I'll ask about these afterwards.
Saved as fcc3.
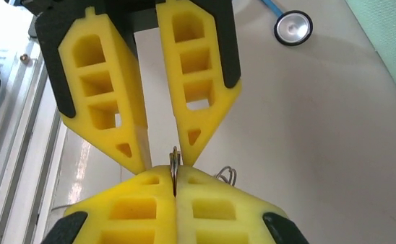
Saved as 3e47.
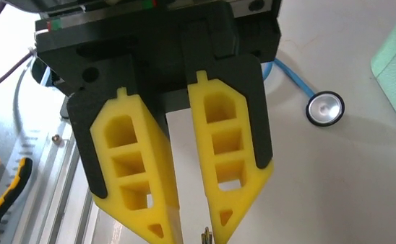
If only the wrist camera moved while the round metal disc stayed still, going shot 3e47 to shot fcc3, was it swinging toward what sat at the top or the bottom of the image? The bottom.
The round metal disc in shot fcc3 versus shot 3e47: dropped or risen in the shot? Risen.
